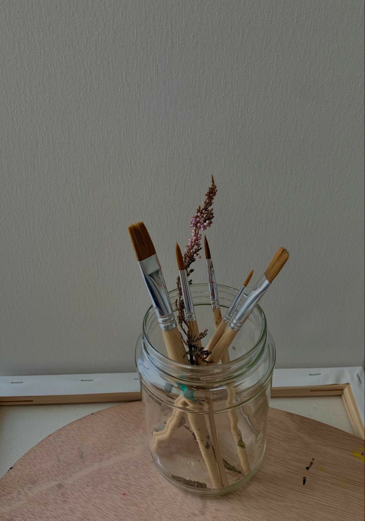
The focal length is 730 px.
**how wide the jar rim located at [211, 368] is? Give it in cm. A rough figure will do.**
To fit around the jar rim located at [211, 368], the fingers should spread 8 centimetres.

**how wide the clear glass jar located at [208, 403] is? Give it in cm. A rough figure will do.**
To fit around the clear glass jar located at [208, 403], the fingers should spread 9 centimetres.

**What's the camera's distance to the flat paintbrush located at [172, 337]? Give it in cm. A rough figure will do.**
The distance between the lens and the flat paintbrush located at [172, 337] is 46 centimetres.

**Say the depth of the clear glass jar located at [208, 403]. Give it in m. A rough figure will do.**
From where the picture was taken, the clear glass jar located at [208, 403] is about 0.48 metres away.

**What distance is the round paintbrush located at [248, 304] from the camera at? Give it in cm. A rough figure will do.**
The round paintbrush located at [248, 304] sits 46 centimetres from the camera.

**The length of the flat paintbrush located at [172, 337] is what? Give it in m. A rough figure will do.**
Measured along its longest side, the flat paintbrush located at [172, 337] is about 0.17 metres.

